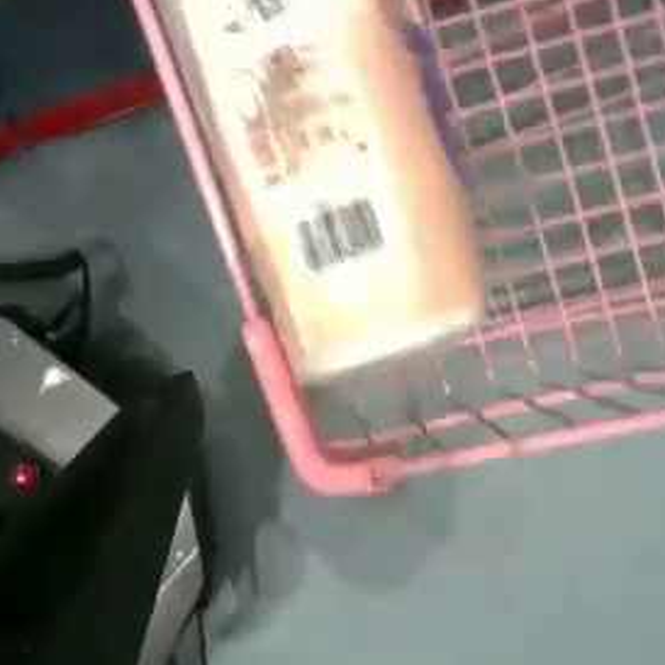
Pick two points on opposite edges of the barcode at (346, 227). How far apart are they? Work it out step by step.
True size: about 2.8 cm
Opposite edges: (304, 243), (377, 216)
Apparent size = sqrt((377 - 304)^2 + (243 - 216)^2) = 78 px
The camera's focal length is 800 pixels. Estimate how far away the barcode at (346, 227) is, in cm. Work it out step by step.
Depth = focal length * true size / apparent size = 800 * 2.8 / 78 = 28.7 cm
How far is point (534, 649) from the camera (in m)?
1.15
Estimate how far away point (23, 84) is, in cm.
90.1
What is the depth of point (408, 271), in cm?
28.7
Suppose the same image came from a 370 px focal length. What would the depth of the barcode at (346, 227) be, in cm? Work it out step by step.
Depth = focal length * true size / apparent size = 370 * 2.8 / 78 = 13.3 cm
